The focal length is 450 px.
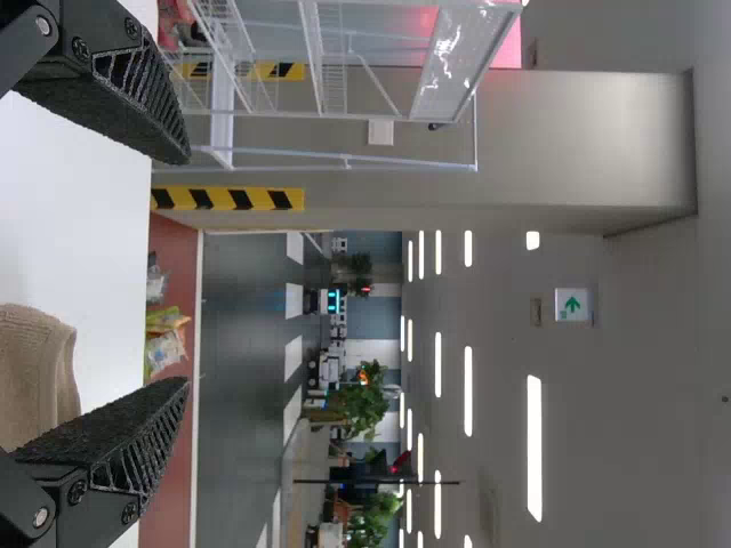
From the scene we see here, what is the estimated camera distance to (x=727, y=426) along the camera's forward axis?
1.963 metres

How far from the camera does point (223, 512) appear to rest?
3.564 m

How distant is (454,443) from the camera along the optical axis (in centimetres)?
737.6

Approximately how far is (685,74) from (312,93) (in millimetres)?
1823

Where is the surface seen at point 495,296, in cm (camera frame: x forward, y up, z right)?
(531.4, -31.6, 154.4)

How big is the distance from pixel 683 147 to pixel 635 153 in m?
0.237

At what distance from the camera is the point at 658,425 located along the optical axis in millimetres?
2410

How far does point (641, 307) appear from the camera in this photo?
2560 mm

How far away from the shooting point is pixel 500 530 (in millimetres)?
4977

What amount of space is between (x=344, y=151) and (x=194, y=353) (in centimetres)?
168.9

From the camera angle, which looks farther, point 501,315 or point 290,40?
point 501,315

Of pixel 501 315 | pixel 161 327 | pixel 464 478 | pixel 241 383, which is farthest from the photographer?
pixel 464 478

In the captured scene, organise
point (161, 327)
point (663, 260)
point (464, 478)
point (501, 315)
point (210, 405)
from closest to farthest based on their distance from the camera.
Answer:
1. point (161, 327)
2. point (663, 260)
3. point (210, 405)
4. point (501, 315)
5. point (464, 478)

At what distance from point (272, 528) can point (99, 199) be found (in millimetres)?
6205

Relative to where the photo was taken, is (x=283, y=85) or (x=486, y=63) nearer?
(x=486, y=63)

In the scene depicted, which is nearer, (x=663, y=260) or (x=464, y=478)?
(x=663, y=260)

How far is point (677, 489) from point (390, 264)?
9541 millimetres

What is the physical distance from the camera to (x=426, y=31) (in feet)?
6.340

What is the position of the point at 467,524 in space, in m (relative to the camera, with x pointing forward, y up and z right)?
(6.382, -3.663, 1.476)

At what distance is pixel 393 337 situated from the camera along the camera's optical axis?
11583 mm

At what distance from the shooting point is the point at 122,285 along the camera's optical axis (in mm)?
487

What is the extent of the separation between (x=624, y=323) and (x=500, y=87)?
1.638 metres

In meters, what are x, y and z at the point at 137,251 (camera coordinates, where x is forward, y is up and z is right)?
(0.519, 0.021, -0.264)
